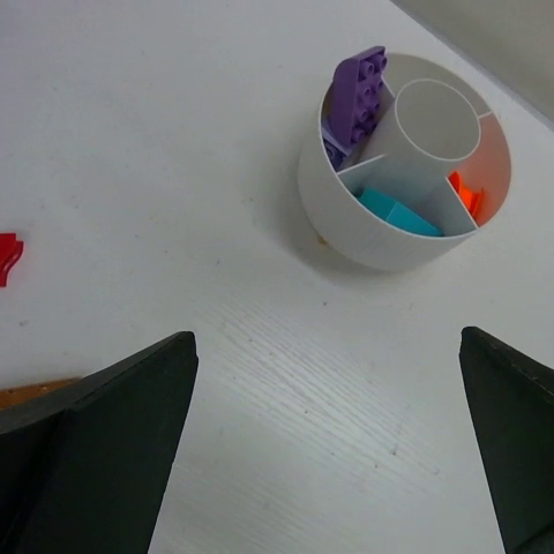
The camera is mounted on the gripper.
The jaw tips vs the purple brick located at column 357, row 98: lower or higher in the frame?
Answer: Lower.
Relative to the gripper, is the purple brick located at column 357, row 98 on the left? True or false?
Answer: False.
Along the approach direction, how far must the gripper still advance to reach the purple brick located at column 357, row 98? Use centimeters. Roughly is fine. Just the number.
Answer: 21
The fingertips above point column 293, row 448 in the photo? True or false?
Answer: True.
